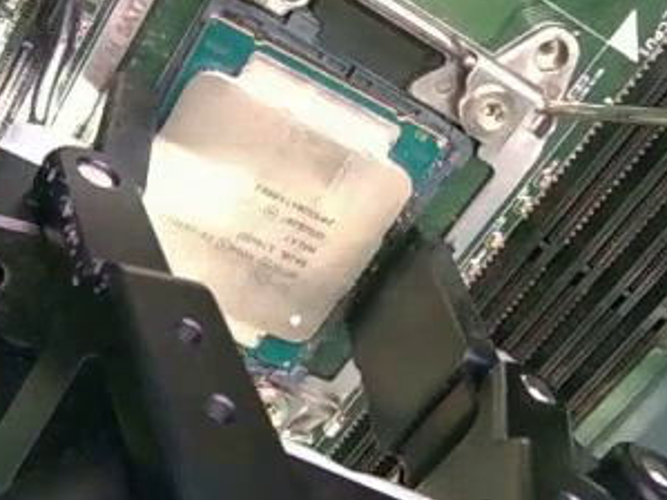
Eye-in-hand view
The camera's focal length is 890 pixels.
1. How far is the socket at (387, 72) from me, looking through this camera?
151 millimeters
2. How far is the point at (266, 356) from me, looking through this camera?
165 millimeters
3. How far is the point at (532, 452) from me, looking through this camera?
102 millimeters
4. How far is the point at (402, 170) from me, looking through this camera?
152 millimeters
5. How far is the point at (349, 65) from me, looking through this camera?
147 millimeters
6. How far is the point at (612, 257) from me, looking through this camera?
173 millimeters
